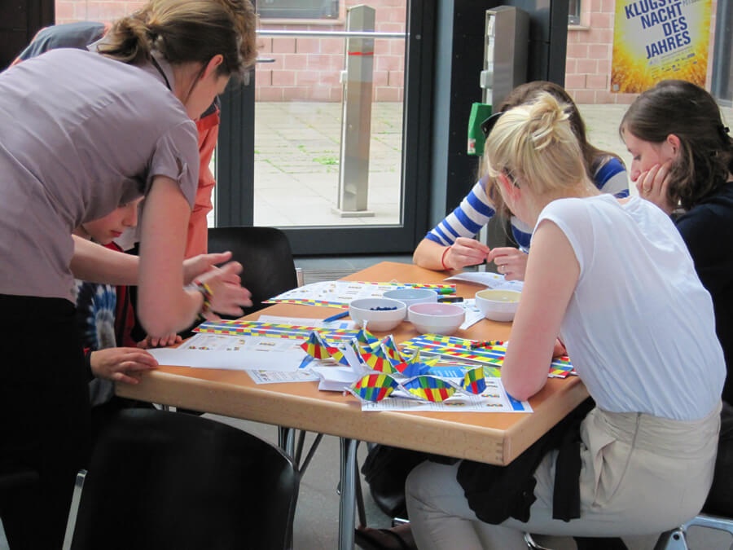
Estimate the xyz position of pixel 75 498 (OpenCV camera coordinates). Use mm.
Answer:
(-465, 356, 1515)

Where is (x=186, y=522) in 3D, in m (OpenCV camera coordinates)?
(-0.28, 0.38, 1.46)

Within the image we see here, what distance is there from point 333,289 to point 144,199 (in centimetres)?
98

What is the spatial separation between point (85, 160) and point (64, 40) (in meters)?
1.00

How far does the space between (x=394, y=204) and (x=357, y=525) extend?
11.3ft

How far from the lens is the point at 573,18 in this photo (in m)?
4.82

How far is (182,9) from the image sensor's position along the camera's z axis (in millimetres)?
1777

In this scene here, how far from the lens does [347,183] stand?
595cm

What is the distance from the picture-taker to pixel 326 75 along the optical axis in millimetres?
5770

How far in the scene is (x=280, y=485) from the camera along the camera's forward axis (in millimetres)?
1342

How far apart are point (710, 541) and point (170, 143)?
1.96 meters

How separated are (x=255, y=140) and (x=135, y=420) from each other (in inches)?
167

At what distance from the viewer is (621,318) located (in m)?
1.69

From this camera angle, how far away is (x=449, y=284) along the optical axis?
264cm

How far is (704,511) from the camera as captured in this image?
6.34 ft

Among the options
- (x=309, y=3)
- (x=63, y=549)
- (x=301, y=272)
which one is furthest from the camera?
(x=309, y=3)

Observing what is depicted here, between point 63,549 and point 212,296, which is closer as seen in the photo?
point 63,549

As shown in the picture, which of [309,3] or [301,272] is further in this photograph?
[309,3]

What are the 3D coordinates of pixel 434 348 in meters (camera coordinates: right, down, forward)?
(0.14, 0.15, 1.99)

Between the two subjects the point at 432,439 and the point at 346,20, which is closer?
the point at 432,439

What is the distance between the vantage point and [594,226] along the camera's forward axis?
1.68 metres

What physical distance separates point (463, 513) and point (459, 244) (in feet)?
3.40

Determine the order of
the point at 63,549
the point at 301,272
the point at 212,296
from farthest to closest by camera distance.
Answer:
the point at 301,272 > the point at 212,296 > the point at 63,549
